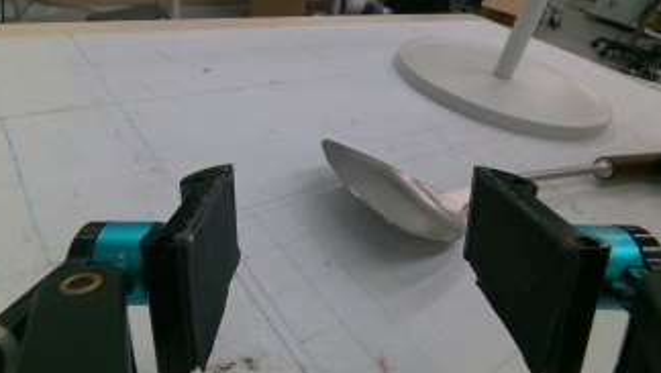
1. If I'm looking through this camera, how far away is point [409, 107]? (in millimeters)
369
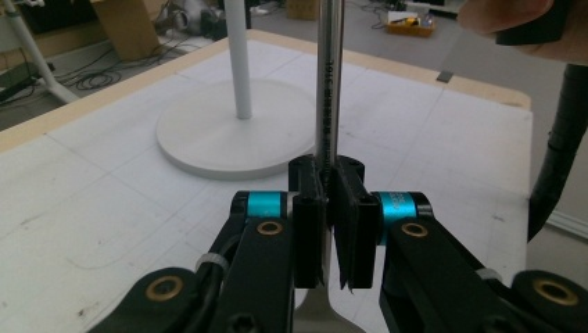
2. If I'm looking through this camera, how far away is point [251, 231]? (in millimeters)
69
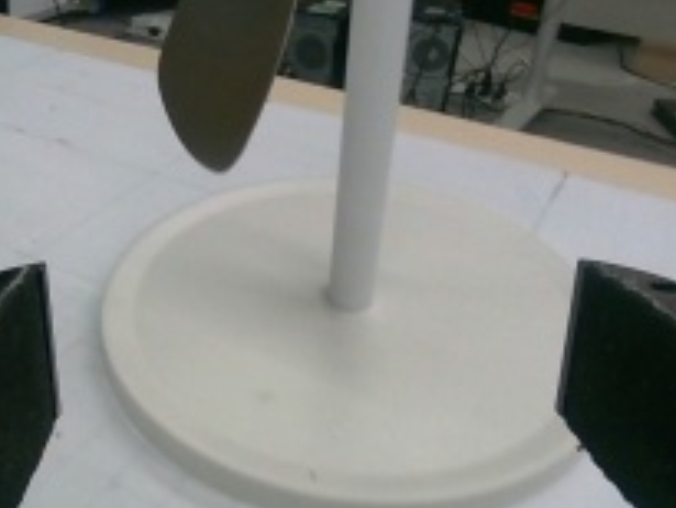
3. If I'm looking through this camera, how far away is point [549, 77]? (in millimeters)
2427
